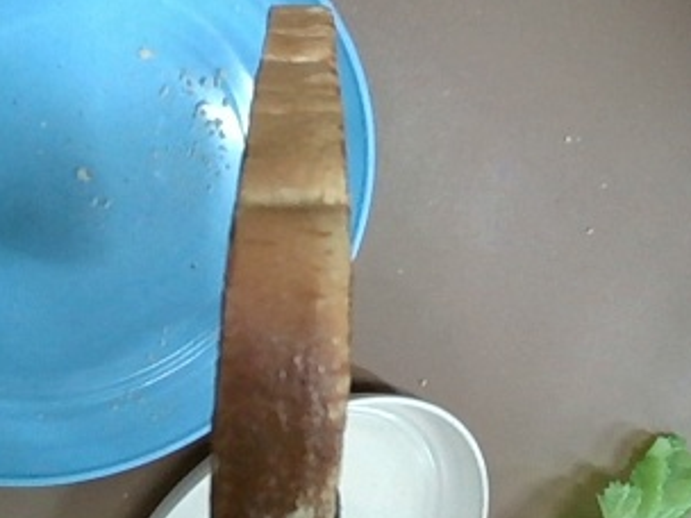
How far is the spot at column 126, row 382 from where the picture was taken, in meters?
about 0.321 meters
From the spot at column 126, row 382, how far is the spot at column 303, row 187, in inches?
about 8.6 inches
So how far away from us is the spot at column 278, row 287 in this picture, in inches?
about 4.5 inches
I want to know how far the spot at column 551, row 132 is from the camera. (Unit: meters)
about 0.409 meters
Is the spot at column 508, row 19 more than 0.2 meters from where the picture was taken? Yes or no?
yes
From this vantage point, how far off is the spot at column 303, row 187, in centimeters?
about 12.4 centimeters
